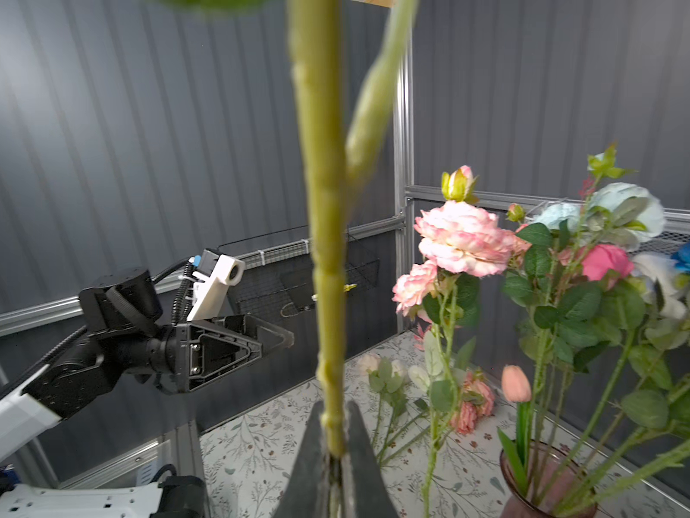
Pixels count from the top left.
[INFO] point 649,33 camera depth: 0.444 m
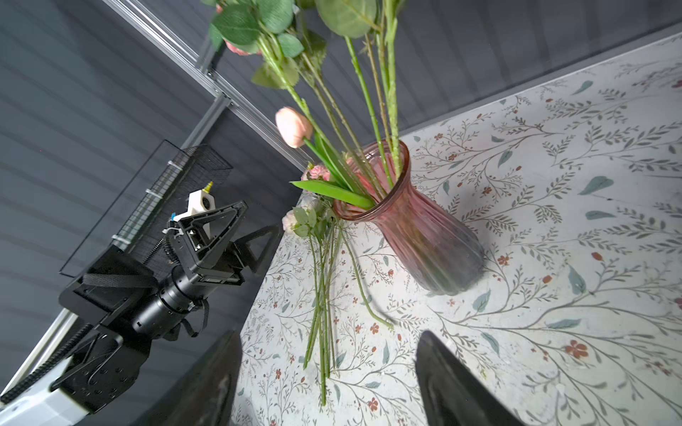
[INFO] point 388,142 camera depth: 0.243 m
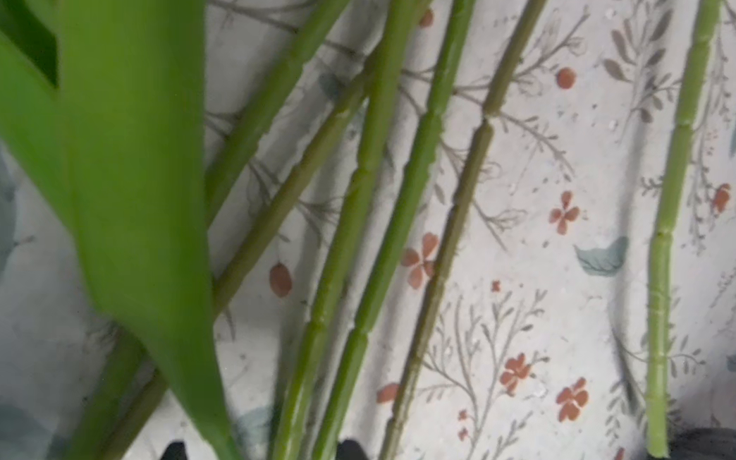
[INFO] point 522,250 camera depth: 0.157 m
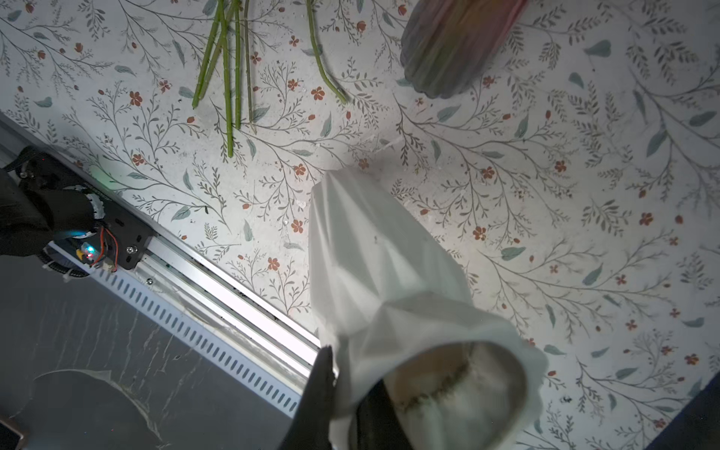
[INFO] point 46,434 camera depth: 0.426 m
